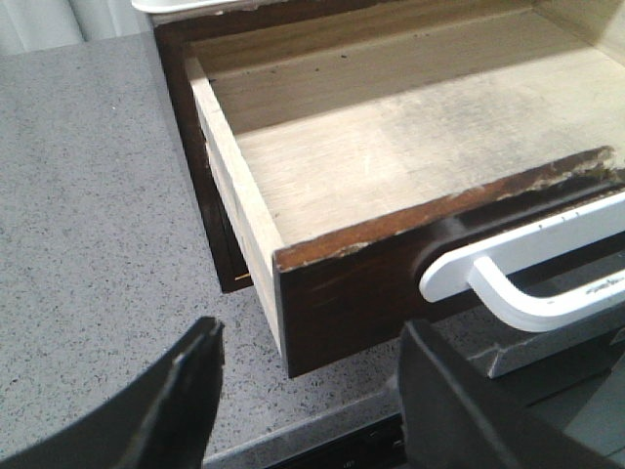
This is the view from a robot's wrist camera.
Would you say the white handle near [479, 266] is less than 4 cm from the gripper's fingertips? No.
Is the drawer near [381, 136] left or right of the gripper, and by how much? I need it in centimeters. 4.8 cm to the right.
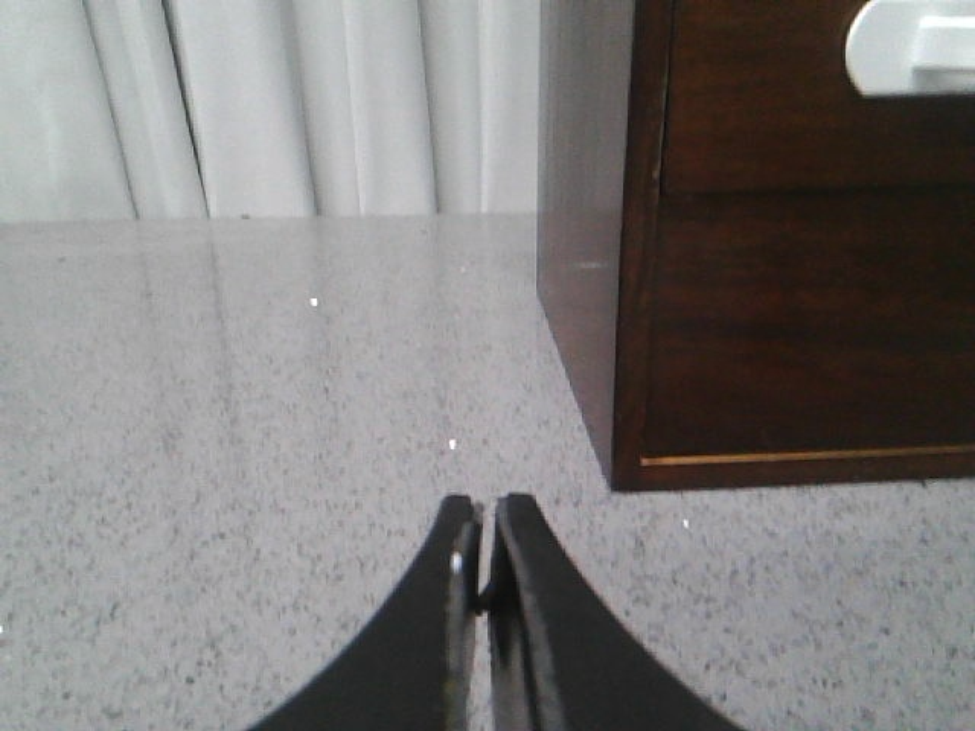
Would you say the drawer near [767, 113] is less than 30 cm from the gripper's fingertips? Yes.
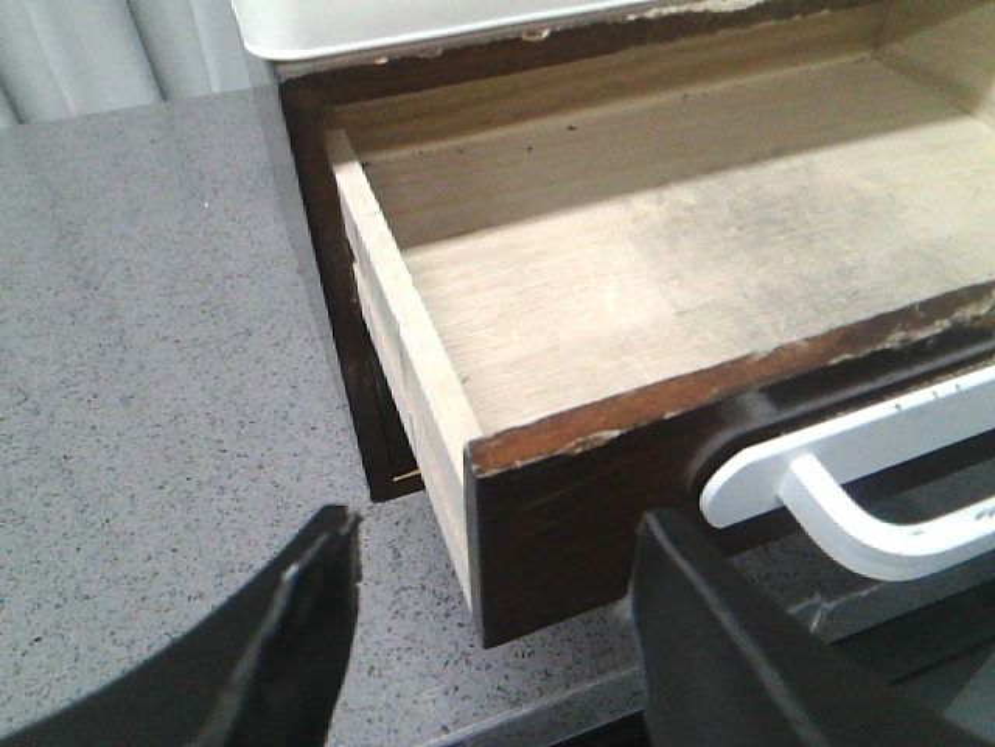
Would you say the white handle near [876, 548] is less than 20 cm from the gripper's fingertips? Yes.
